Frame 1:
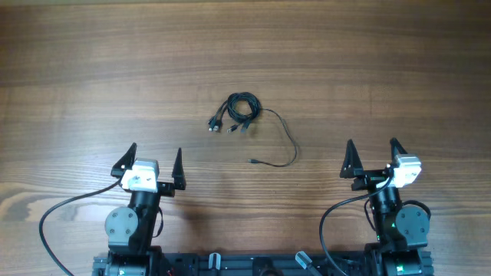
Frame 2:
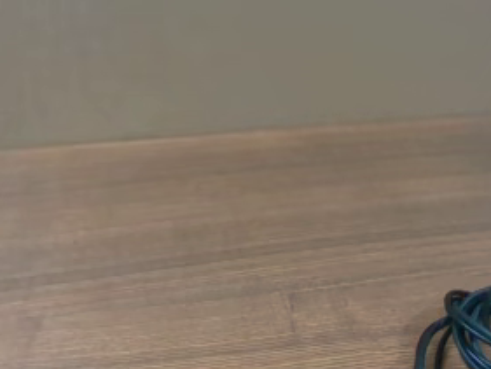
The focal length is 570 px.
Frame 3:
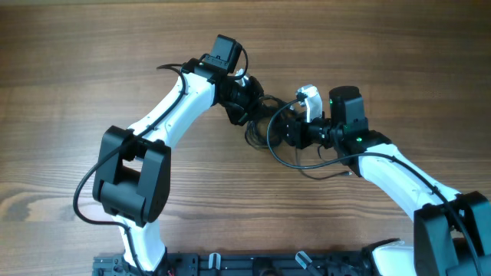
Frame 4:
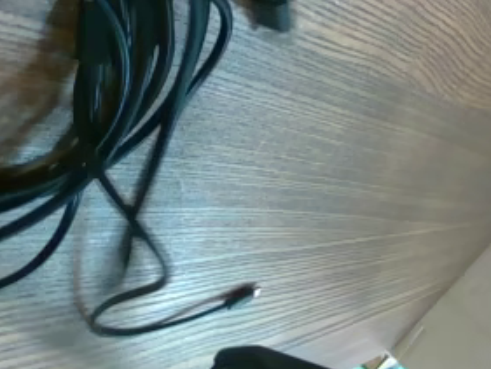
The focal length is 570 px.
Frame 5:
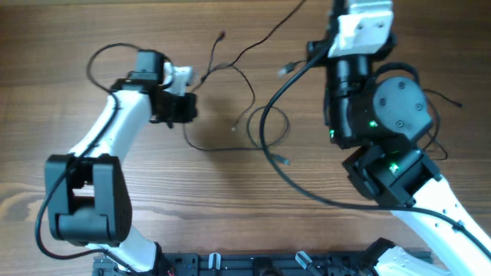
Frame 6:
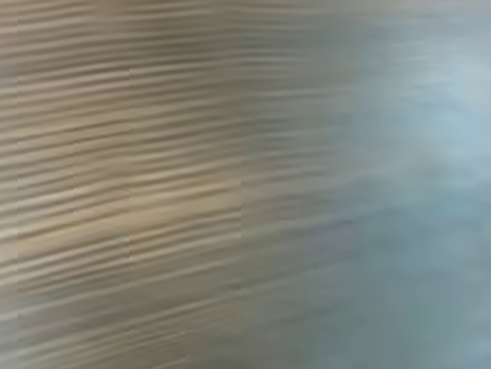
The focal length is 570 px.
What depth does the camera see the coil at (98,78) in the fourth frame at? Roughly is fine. 16 centimetres.
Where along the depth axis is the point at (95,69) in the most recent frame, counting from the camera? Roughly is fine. 14 centimetres.
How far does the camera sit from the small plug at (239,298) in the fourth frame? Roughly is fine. 35 centimetres.
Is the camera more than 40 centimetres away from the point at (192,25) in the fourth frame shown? No.
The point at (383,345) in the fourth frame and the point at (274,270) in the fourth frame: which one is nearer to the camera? The point at (274,270) in the fourth frame.
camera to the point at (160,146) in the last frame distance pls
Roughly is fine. 15 centimetres.
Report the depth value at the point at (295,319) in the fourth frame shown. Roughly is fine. 45 centimetres.
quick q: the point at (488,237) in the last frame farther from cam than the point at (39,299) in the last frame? Yes.
